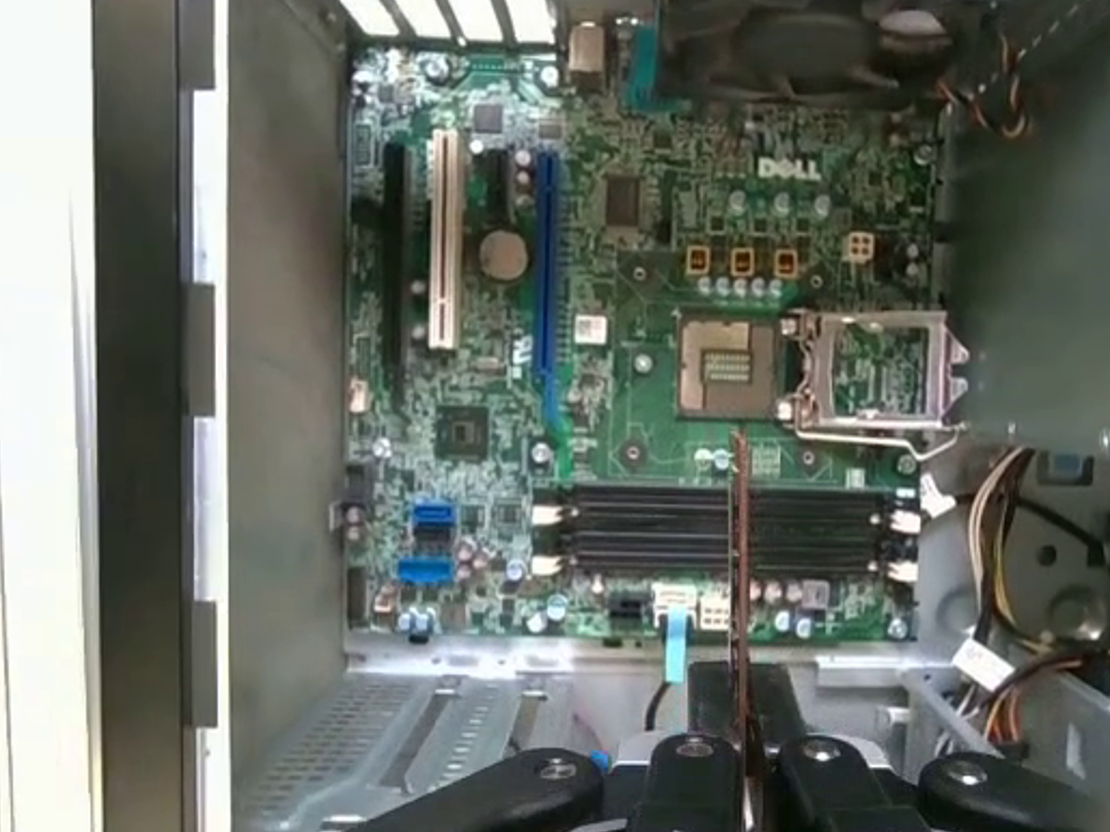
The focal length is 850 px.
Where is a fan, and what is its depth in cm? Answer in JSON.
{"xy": [822, 18], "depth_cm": 24.0}
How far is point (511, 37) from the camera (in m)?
0.338
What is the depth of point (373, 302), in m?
0.350
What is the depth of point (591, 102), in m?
0.349
